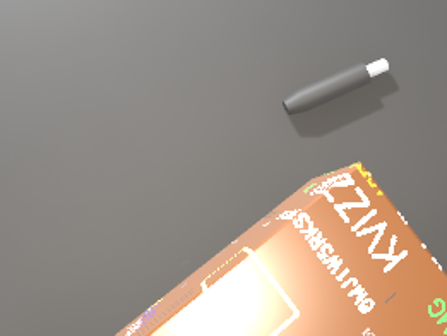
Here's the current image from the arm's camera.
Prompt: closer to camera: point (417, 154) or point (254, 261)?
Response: Point (254, 261).

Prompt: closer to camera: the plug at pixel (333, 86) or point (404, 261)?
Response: Point (404, 261).

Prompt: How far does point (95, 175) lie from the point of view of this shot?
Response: Approximately 11.0 inches.

